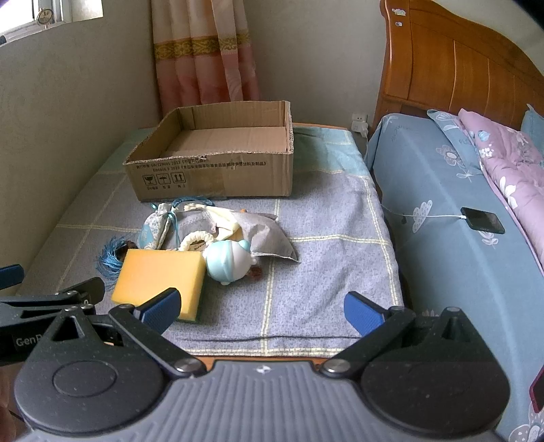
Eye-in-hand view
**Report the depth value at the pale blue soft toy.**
approximately 25.7 centimeters

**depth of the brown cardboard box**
approximately 32.5 centimeters

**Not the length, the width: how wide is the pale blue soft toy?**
approximately 4.9 centimeters

